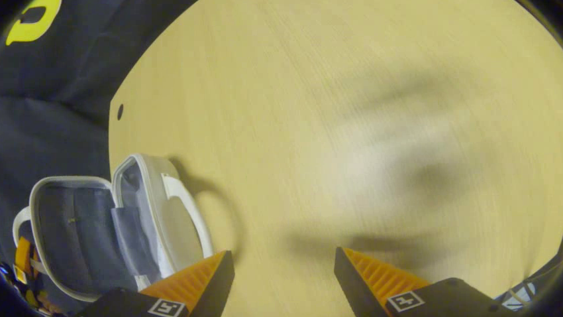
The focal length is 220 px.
(1) depth of point (324, 276)
[mm]
Solution: I'd say 190 mm.
(2) I want to know how far point (255, 142) is from the camera. [mm]
Solution: It's about 237 mm away.
(3) Identify the one closer to the camera: point (260, 188) or point (399, 85).
Solution: Should be point (399, 85).
(4) How far does point (255, 142) sit from point (399, 85) in mm?
Solution: roughly 169 mm
